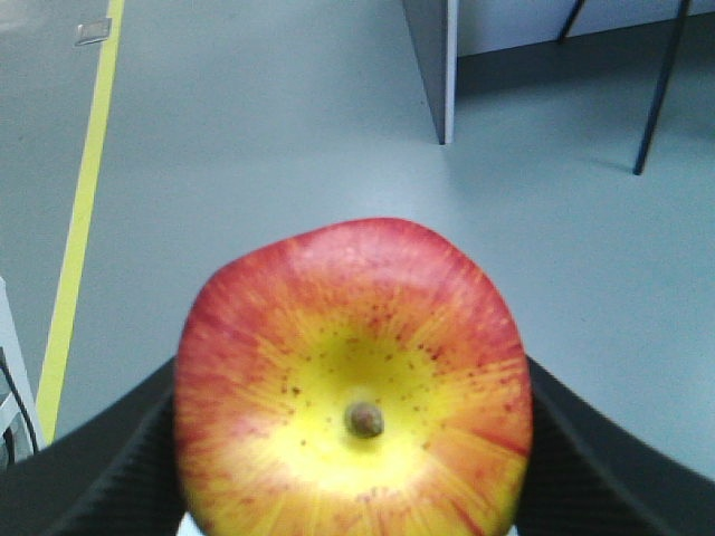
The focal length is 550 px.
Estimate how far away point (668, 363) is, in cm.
113.1
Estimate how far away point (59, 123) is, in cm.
174.3
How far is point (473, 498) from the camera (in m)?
0.09
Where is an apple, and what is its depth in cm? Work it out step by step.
Pixel: (353, 391)
Endpoints: (175, 376), (527, 376)
Span in the image = 527 − 175 = 352 px
Physical span ≈ 6.4 cm
Depth = focal length × physical span / span in the image = 550 × 6.4 / 352 = 10.0 cm
